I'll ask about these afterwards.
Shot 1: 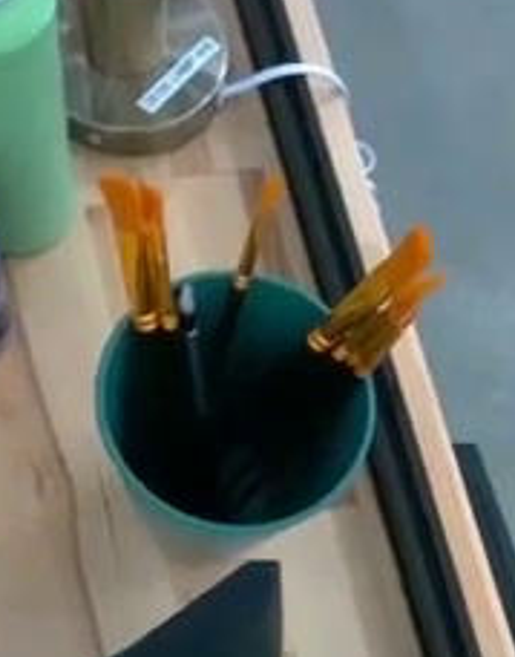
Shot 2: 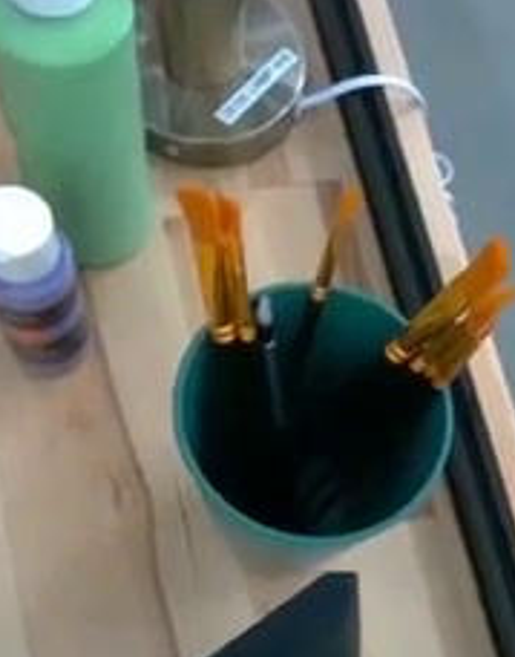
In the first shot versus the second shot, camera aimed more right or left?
Right.
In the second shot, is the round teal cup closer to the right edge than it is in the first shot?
Yes.
